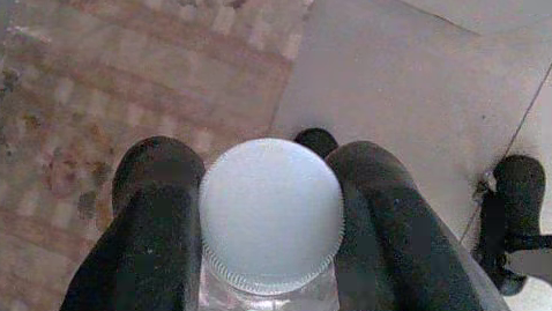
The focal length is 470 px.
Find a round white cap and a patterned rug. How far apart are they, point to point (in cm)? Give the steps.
Round white cap: at (269, 214), depth ≈ 8.4 cm
Patterned rug: at (124, 63), depth ≈ 65.3 cm
Gap across the image ≈ 19.8 cm
Depth gap = 65.3 − 8.4 = 56.9 cm
Total distance = √(gap across the image² + depth gap²) = √(19.8² + 56.9²) = 60.2 cm
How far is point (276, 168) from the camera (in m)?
0.086
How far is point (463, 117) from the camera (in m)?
0.635
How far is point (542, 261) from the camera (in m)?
0.568
